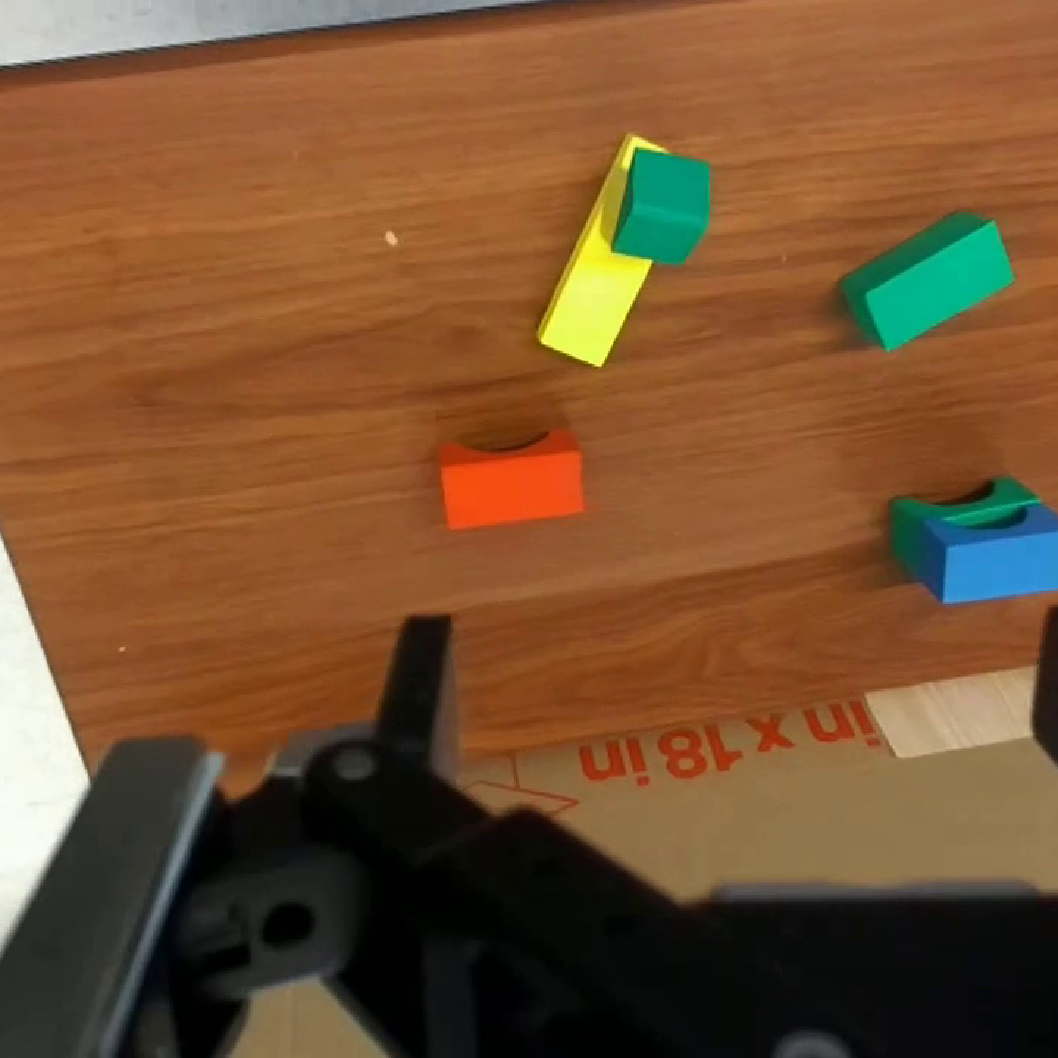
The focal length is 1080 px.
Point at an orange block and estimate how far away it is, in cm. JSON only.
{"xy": [512, 487], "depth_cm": 47.3}
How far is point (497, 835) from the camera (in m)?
0.09
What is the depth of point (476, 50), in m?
0.42
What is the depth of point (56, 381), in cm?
45.2
